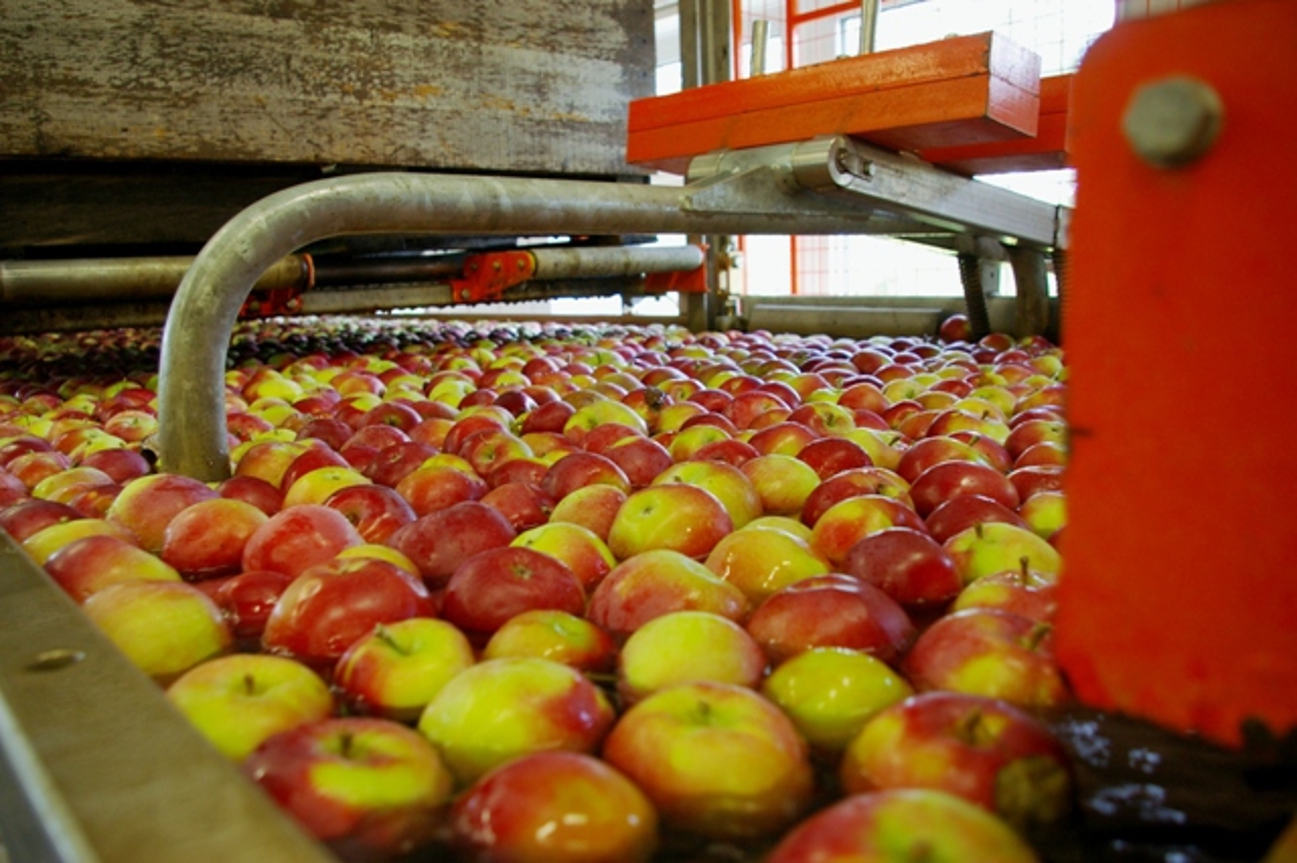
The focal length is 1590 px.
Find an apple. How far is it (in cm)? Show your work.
Location: (965, 756)
Opposite edges: (858, 736), (1071, 776)
Span in pixels = √((1071 - 858)² + (776 - 736)²) = 217 px
Real span ≈ 6.9 cm
Distance from the camera = focal length · real span / span in pixels = 1590 · 6.9 / 217 = 50.6 cm
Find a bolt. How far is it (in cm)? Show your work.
Location: (1172, 120)
Opposite edges: (1127, 140), (1221, 102)
Span in pixels = √((1221 - 1127)² + (140 - 102)²) = 101 px
Real span ≈ 2.9 cm
Distance from the camera = focal length · real span / span in pixels = 1590 · 2.9 / 101 = 45.7 cm
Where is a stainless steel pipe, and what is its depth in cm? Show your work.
Location: (432, 211)
Opposite edges: (165, 333), (888, 217)
Span in pixels = √((888 - 165)² + (333 - 217)²) = 732 px
Real span ≈ 46.9 cm
Distance from the camera = focal length · real span / span in pixels = 1590 · 46.9 / 732 = 101.9 cm
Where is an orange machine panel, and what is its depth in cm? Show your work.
Location: (850, 102)
Opposite edges: (631, 130), (1036, 82)
Span in pixels = √((1036 - 631)² + (130 - 82)²) = 408 px
Real span ≈ 33.8 cm
Distance from the camera = focal length · real span / span in pixels = 1590 · 33.8 / 408 = 131.7 cm
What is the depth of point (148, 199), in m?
1.73
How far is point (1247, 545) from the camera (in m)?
0.47
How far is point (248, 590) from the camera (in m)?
0.69
